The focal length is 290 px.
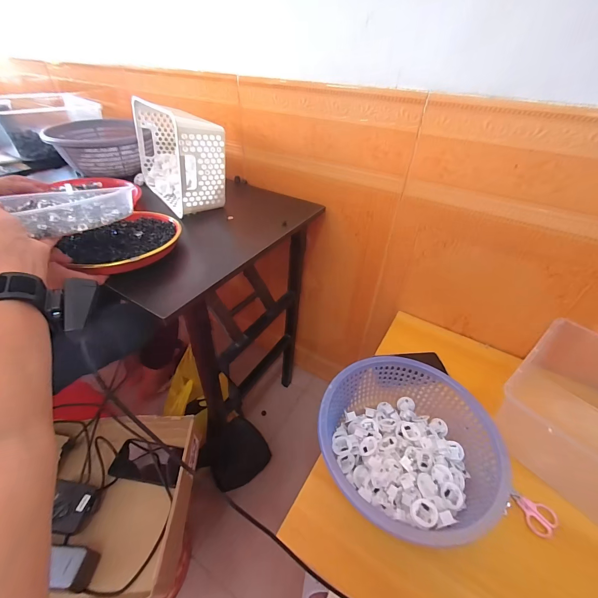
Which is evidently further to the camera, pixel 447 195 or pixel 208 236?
pixel 208 236

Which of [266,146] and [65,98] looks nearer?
[266,146]

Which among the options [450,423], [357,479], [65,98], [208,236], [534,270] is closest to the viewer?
[357,479]

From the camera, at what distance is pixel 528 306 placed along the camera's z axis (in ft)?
2.067

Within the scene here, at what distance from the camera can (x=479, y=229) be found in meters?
0.603

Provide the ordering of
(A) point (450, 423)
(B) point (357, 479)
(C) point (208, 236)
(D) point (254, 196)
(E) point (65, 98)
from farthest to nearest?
(E) point (65, 98) > (D) point (254, 196) > (C) point (208, 236) > (A) point (450, 423) > (B) point (357, 479)

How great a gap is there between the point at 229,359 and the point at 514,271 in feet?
2.113

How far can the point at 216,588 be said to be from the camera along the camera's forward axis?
3.173ft

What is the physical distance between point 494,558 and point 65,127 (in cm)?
138.3

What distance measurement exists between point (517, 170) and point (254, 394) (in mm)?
1023

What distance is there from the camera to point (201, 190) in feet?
2.130

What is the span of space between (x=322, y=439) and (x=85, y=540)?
0.499 m

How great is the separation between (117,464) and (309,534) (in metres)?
0.435

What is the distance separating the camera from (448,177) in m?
0.582

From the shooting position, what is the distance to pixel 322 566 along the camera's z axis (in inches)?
16.66

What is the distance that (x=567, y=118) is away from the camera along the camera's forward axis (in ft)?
1.479

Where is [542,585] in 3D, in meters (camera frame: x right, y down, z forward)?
(0.340, 0.401, 0.408)

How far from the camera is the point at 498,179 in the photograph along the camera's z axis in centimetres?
54.1

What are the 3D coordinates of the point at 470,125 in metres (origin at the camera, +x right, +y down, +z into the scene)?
(0.307, -0.311, 0.521)

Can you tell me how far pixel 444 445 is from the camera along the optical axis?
0.486 metres

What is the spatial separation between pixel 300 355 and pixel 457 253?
74.8 cm

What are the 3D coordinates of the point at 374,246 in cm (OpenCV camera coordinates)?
(19.5, -13.5, 75.3)

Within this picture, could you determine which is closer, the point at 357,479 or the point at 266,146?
the point at 357,479
